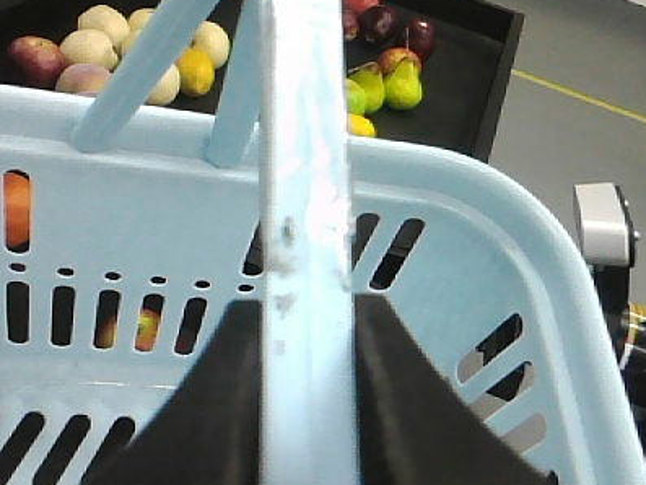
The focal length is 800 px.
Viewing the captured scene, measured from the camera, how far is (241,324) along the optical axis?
10.6 centimetres

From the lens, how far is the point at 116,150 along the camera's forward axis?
0.250 m

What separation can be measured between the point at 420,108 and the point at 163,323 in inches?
42.27

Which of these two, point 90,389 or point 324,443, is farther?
point 90,389

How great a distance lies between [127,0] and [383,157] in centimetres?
120.3

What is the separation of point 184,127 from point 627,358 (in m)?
0.319

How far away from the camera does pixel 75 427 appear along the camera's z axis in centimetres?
33.1

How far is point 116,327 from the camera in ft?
1.049

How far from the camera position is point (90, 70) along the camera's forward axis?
1013 millimetres

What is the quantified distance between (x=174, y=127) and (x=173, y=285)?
75mm

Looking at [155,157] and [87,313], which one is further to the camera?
[87,313]

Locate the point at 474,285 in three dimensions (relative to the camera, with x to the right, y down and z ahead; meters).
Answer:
(0.051, 0.014, 0.278)

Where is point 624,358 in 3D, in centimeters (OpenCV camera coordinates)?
(16.7, 6.4, 46.5)

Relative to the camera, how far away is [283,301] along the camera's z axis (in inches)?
4.48

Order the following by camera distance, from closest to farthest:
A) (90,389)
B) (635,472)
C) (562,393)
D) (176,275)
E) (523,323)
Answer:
1. (635,472)
2. (562,393)
3. (523,323)
4. (176,275)
5. (90,389)

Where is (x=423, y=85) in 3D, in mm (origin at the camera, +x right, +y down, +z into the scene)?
(181, -280, 1420)

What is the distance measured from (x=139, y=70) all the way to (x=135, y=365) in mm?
156

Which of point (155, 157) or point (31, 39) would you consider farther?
point (31, 39)

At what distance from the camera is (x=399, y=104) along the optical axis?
1297mm

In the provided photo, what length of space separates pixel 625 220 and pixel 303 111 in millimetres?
354

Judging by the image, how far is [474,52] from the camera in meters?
1.620

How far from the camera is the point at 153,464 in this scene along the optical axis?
77 mm

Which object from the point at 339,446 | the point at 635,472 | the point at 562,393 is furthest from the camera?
the point at 562,393
